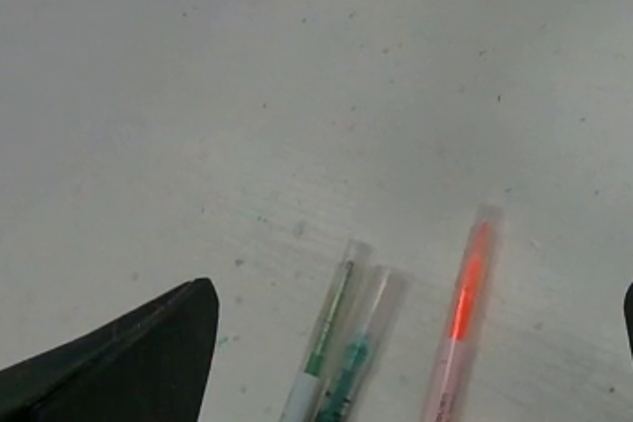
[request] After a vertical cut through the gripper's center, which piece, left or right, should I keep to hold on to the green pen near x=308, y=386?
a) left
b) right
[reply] a)
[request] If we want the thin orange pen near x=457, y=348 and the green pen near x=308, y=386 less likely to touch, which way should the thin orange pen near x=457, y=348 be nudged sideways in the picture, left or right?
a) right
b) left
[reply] a)
